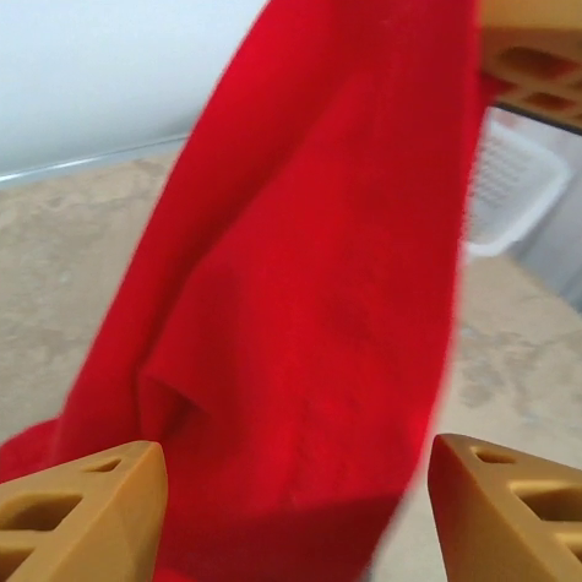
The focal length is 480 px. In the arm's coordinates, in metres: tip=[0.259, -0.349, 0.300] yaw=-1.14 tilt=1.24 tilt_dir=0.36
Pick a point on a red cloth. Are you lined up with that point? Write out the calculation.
Red cloth: at (275, 336)
Where the gripper would land if lowered straight down: (294, 459)
Gap right in the image ≈ -0.008 m
Gap up in the image ≈ 0.010 m
Image right, in the arm's axes = (cos(yaw), sin(yaw)) = (cos(-1.14), sin(-1.14)) = (0.418, -0.909)
Image up, in the arm's axes = (-sin(yaw), cos(yaw)) = (0.909, 0.418)
Move = gap right × image right + gap up × image up = -0.008 × (0.418, -0.909) + 0.010 × (0.909, 0.418) = (0.006, 0.011) m
Goal = tip + move = (0.259, -0.349) + (0.006, 0.011) = (0.265, -0.338) m
Length of the move = √(0.006² + 0.011²) = 0.013 m
Lined up (within 0.02 m)? 0.013 < 0.02, so yes
